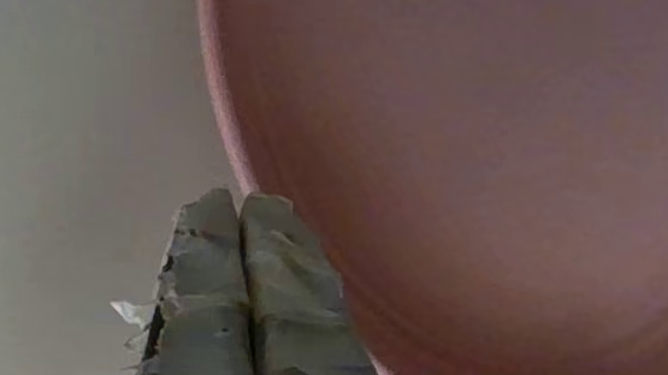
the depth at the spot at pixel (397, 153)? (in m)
0.182 meters
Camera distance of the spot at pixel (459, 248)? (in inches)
7.4 inches
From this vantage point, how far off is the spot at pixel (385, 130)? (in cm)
18.1 centimeters
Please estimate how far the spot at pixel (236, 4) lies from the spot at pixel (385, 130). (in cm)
4.5 centimeters
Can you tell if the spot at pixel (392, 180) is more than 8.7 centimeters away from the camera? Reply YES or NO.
YES
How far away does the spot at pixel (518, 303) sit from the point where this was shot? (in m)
0.190 meters
